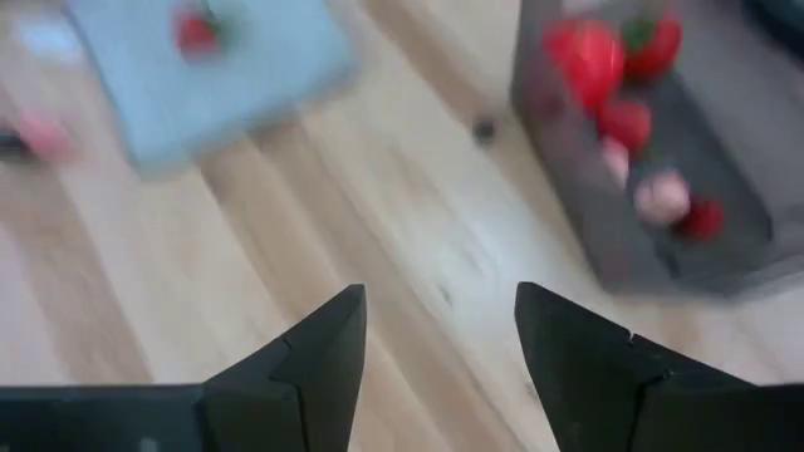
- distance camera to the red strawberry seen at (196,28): 30.5 centimetres
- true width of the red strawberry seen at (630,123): 3.4 centimetres
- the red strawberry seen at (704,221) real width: 2.1 centimetres
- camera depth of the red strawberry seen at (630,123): 25.4 centimetres
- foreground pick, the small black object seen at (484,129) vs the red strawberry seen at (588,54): the red strawberry
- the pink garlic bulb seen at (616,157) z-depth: 25.3 centimetres
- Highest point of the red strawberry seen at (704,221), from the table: 2.0 centimetres
